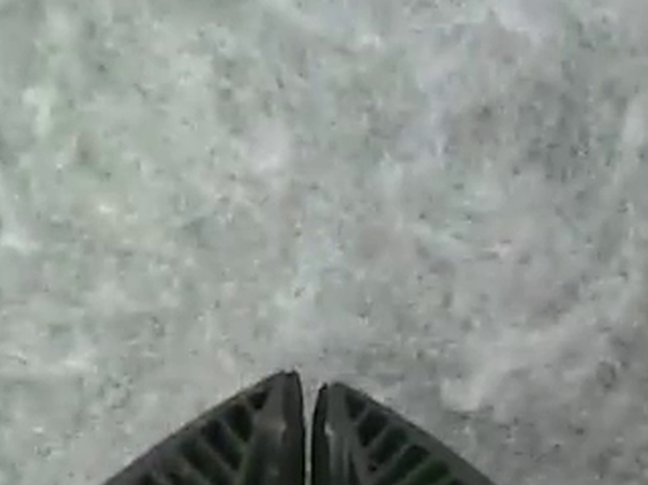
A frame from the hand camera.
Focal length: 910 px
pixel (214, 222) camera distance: 13.2 centimeters
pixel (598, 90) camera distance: 14.0 centimeters
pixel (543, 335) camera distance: 13.7 centimeters
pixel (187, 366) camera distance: 13.0 centimeters
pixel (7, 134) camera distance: 12.9 centimeters
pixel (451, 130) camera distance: 13.7 centimeters
